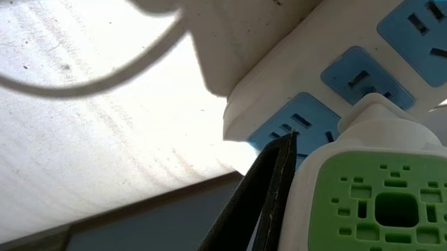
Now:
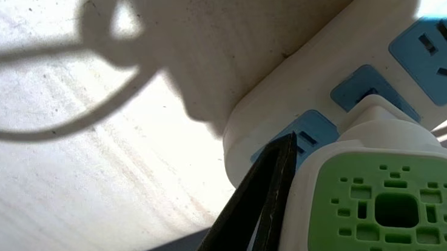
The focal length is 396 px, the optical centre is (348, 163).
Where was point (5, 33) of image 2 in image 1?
out of view
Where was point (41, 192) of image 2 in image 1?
[16, 133]
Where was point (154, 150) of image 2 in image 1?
[134, 96]
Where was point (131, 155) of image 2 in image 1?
[110, 99]
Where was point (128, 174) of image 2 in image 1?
[107, 120]
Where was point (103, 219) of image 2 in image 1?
[82, 167]
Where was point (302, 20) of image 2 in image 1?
out of view
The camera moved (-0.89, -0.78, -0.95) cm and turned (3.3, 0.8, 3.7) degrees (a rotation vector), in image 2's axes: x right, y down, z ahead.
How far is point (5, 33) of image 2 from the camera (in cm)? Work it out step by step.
In image 1: out of view, so can't triangulate
Depth ≈ 13.9 cm
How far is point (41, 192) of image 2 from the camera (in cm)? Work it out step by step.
In image 1: (16, 133)
Lens distortion: small
Without the rotation = (16, 133) rotated by (-3.3, -0.8, -3.7) degrees = (6, 178)
Shift in x = 6 - 41 = -35 px
Pixels from centre = 6 - 348 = -342 px
Depth = (focal length * move right - pixels from centre * move ahead) / shift = (396 * (-0.89) - (-342) * (-0.95)) / (-35) = (-352.44 - 324.9) / (-35) = -677.34 / (-35) = 19.4 cm
